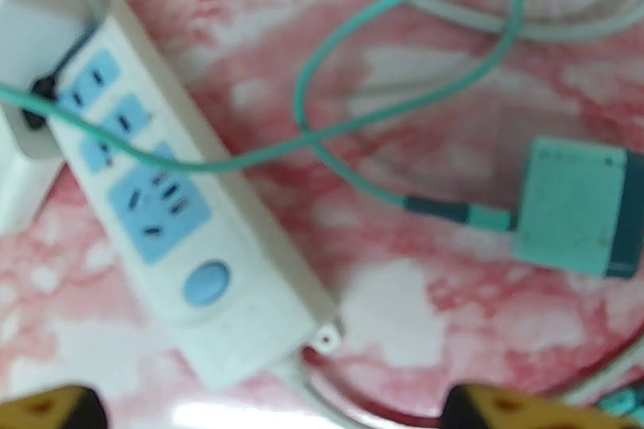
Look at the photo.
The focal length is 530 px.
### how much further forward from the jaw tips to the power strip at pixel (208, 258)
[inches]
About 3 in, forward only.

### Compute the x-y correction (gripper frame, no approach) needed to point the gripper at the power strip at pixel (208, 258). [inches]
It's 1 in left and 1 in down in the gripper's frame.

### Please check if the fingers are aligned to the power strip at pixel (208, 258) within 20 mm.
no

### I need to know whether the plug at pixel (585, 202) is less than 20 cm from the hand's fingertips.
yes

